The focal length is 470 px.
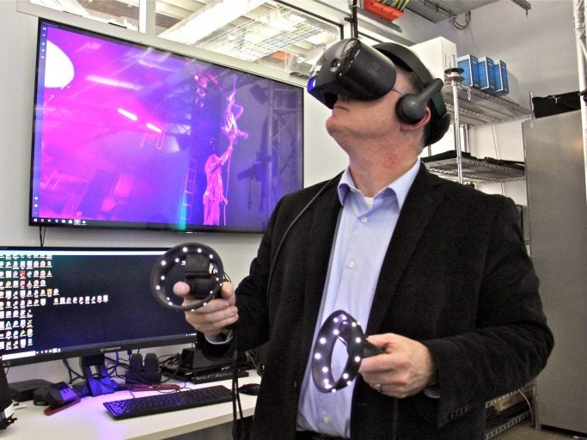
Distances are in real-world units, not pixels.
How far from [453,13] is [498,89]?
125cm

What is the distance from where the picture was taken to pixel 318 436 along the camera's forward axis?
94 centimetres

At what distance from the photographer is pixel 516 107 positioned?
4179mm

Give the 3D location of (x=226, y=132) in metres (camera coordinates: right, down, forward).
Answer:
(-0.36, -0.46, 2.49)

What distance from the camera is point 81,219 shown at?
6.46 feet

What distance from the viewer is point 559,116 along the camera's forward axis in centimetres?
356

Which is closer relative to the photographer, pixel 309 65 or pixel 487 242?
pixel 487 242

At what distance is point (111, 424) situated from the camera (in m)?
1.46

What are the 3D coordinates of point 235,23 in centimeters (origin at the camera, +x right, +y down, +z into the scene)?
(-39, -130, 309)

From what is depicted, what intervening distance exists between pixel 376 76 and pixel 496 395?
2.18 ft

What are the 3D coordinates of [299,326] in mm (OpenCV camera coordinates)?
(12, 227, 999)

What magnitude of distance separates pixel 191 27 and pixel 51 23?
1.16 m

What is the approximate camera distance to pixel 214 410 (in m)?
1.63

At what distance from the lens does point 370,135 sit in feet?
3.49

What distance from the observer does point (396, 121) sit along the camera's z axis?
1.07 metres

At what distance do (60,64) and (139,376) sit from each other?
4.43ft

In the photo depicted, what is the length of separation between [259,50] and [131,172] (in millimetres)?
1444

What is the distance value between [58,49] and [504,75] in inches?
134

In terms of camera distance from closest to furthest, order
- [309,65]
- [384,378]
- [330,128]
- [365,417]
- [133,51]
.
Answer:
[384,378] → [365,417] → [330,128] → [133,51] → [309,65]

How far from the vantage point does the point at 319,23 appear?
3.31m

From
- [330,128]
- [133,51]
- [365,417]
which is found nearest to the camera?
[365,417]

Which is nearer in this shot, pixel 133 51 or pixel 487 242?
pixel 487 242

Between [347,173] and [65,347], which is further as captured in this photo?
[65,347]
